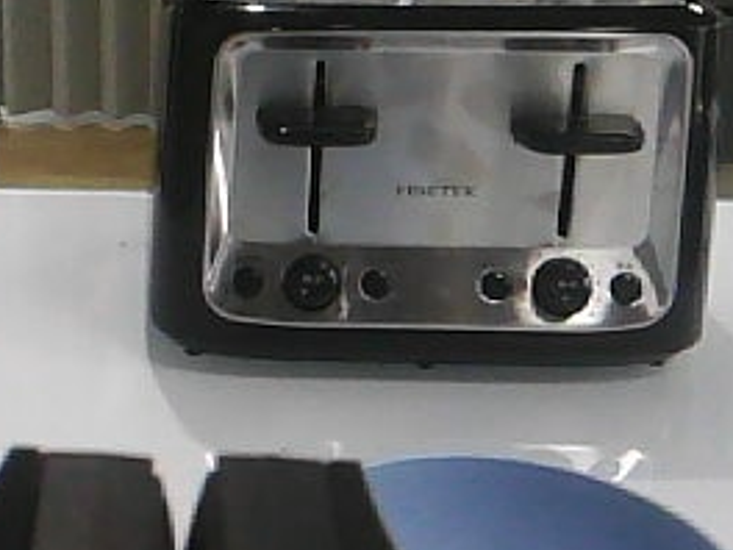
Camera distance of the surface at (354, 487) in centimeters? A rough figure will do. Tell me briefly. Looks like 11cm.
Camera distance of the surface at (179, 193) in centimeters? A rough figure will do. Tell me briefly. Looks like 63cm.
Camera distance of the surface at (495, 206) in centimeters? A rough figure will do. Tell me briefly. Looks like 65cm.
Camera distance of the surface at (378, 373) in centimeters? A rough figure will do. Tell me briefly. Looks like 67cm.
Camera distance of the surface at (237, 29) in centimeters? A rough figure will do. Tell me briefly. Looks like 61cm.
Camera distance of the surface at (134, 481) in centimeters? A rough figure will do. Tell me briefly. Looks like 11cm.
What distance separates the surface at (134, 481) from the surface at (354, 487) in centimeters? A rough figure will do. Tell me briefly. Straight line: 2cm.
